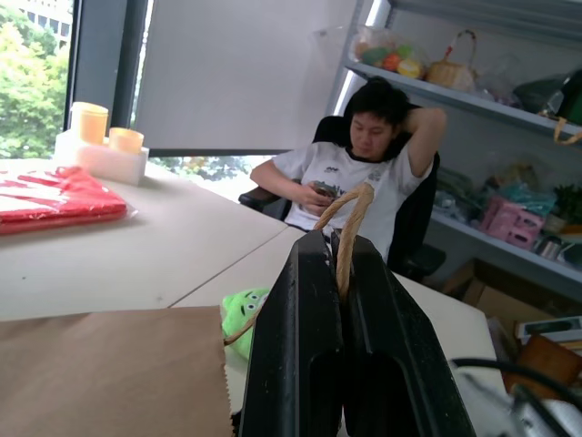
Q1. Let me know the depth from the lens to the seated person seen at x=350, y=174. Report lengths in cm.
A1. 118.3 centimetres

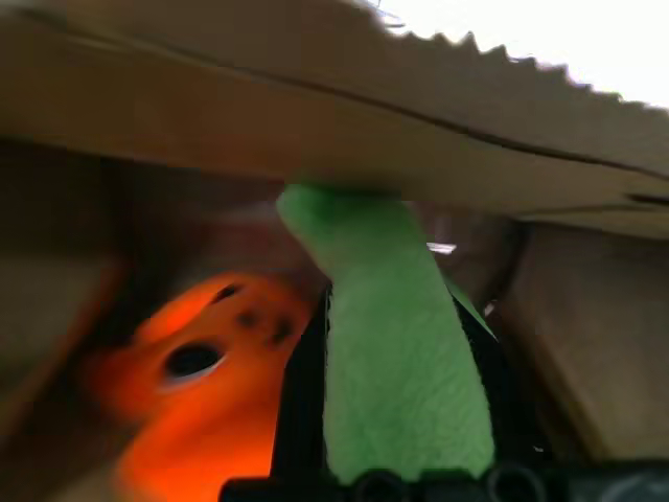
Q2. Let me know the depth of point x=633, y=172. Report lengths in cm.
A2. 6.4 centimetres

